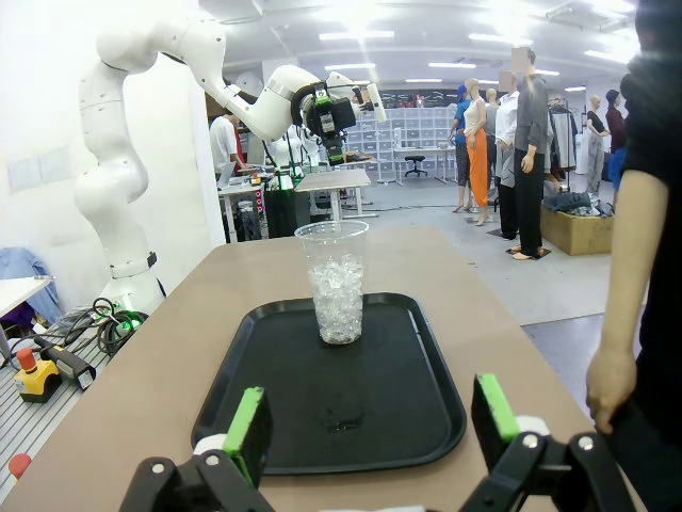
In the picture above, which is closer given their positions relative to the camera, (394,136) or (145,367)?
(145,367)

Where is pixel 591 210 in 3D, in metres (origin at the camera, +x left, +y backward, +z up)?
(-2.490, -3.135, 0.556)

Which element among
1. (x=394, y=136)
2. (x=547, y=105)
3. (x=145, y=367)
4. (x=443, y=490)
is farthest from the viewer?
(x=394, y=136)

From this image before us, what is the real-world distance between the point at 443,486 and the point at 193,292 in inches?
23.31

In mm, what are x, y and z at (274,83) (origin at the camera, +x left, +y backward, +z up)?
(127, -775, 402)

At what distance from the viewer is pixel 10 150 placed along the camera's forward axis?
175.4 centimetres

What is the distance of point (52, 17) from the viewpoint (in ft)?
4.826

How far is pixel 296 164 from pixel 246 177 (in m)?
0.490

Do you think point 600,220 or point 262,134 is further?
point 600,220

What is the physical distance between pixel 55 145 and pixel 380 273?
2135mm

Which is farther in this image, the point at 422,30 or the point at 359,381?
the point at 422,30

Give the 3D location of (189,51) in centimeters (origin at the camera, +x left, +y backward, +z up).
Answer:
(31.0, -71.0, 46.8)

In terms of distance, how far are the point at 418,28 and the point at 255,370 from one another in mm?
5435

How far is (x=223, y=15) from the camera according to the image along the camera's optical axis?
3647 mm

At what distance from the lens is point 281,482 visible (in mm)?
281

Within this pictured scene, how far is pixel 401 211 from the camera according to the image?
4.945 metres

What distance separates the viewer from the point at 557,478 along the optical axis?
3.22 inches

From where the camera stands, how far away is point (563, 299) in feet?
7.838

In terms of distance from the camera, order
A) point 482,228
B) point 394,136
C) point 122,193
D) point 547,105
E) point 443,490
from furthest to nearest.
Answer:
point 394,136 > point 482,228 > point 547,105 > point 122,193 > point 443,490

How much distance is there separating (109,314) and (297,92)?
0.654 meters

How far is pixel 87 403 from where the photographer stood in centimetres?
39.2

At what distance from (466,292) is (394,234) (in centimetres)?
37.2

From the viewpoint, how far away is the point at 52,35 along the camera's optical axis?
59.79 inches
